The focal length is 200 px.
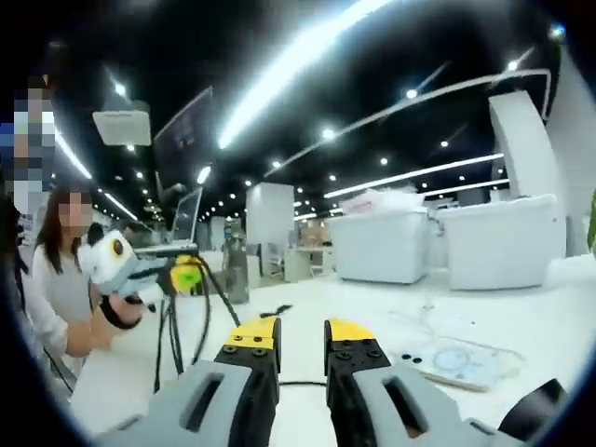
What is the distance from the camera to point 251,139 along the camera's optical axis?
3461 millimetres

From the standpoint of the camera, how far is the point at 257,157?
4.190 m

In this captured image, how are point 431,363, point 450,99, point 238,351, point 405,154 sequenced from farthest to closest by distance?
point 405,154 > point 450,99 > point 431,363 > point 238,351

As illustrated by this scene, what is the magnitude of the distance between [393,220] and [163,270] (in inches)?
25.28

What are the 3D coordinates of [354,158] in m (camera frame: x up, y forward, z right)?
(1.522, 4.355, 1.084)

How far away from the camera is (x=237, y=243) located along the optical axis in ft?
1.788

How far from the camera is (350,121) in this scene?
9.759 ft

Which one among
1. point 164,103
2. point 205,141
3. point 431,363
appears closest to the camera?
point 431,363

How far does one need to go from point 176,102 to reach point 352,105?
258.8cm

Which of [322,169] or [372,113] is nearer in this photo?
[372,113]

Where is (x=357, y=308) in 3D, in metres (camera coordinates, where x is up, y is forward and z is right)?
(-0.216, 0.455, 0.124)

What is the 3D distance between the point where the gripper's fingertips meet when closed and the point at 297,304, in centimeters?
43.5

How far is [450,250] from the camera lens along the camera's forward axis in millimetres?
452

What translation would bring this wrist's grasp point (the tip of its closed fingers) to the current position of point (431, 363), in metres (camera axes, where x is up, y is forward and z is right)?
(-0.119, 0.034, 0.143)

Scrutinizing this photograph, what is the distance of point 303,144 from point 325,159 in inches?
34.40

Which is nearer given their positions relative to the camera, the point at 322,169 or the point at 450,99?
the point at 450,99

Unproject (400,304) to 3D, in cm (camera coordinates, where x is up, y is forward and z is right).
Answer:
(-20.8, 43.9, 24.0)

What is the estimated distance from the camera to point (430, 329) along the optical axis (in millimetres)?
269

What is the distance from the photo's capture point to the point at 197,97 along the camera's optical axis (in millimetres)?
636

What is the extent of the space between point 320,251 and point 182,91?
11.491ft

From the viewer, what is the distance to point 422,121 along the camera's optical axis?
2.753 meters

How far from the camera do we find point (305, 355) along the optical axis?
0.257 meters

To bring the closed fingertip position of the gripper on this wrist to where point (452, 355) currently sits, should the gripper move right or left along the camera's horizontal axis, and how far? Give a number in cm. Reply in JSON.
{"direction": "right", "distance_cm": 17.7}

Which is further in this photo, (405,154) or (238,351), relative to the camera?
(405,154)

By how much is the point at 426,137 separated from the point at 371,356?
430.6 centimetres

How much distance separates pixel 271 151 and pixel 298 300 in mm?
3906

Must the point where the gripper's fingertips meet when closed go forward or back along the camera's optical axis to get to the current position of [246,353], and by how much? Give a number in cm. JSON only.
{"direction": "back", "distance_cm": 6.3}
